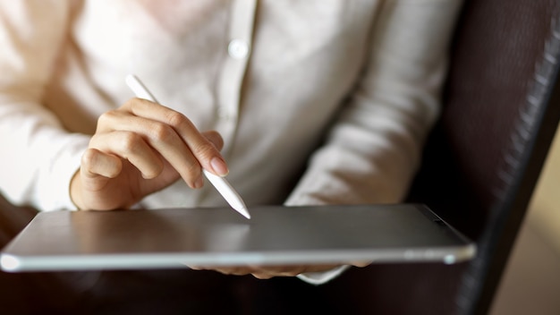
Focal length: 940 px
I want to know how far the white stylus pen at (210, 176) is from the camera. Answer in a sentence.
The scene depth at the white stylus pen at (210, 176) is 60.0 cm.
